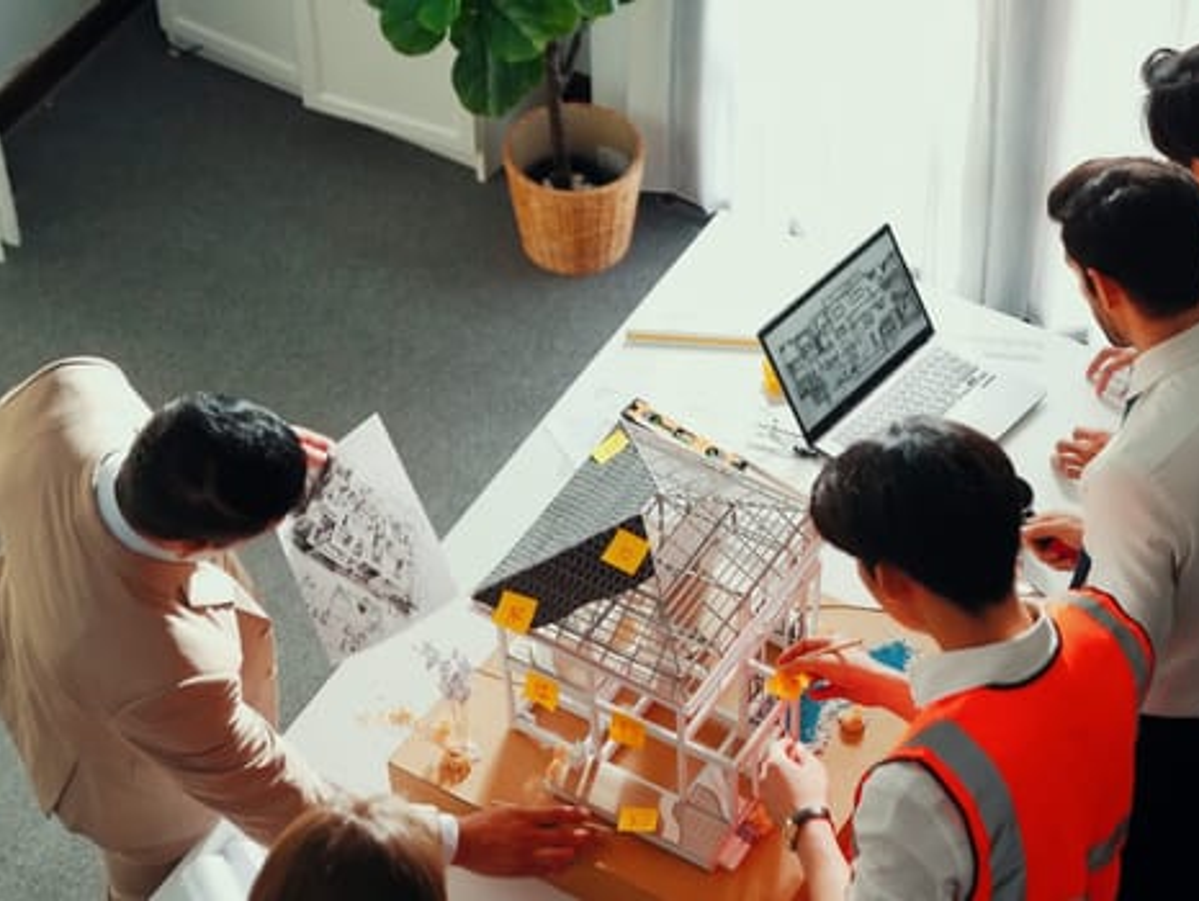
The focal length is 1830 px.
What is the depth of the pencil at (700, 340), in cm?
318.4
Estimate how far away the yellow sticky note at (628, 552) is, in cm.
210.9
